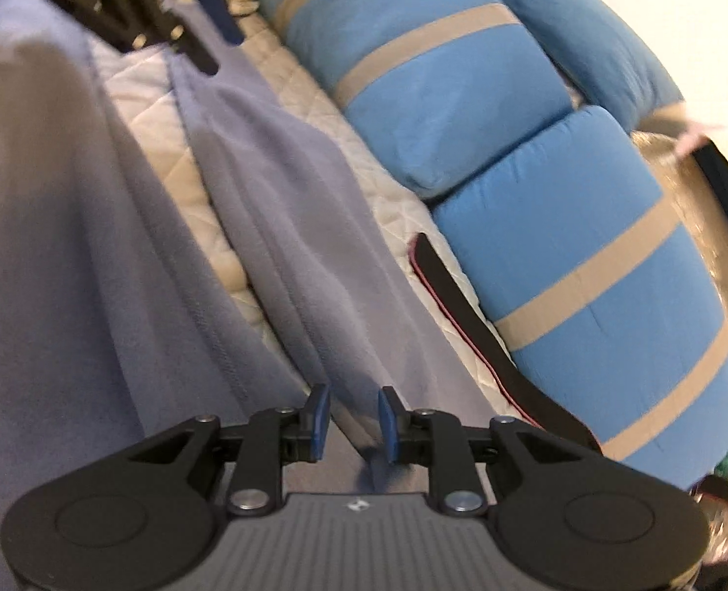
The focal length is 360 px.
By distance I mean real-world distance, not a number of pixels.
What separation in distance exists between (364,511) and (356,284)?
0.185 m

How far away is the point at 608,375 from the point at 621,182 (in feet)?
0.805

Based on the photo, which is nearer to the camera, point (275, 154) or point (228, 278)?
point (228, 278)

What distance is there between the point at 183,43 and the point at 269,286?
159 millimetres

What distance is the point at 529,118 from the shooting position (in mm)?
421

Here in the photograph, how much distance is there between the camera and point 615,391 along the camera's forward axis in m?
0.362

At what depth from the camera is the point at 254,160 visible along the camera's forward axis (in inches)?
9.20

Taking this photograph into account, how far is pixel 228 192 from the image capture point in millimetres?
202

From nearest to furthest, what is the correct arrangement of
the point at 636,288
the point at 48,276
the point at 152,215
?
the point at 48,276 < the point at 152,215 < the point at 636,288

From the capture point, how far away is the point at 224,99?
25.4 cm

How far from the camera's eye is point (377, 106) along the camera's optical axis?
43.9cm

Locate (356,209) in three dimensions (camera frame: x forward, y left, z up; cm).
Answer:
(28.8, 0.6, 7.0)

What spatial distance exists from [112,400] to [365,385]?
4.54 inches

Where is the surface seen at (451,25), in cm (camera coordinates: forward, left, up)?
(39.9, -12.6, 38.3)

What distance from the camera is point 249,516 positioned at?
0.050 metres

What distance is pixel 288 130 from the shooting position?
27.0 cm

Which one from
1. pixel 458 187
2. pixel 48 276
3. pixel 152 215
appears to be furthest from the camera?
pixel 458 187

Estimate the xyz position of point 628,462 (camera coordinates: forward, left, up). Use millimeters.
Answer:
(352, -358, -219)

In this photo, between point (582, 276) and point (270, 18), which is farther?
point (270, 18)

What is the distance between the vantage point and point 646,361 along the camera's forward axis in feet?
1.146

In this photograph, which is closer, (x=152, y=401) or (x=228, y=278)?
(x=152, y=401)

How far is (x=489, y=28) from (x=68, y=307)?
1.864 feet

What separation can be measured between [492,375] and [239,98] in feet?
1.168
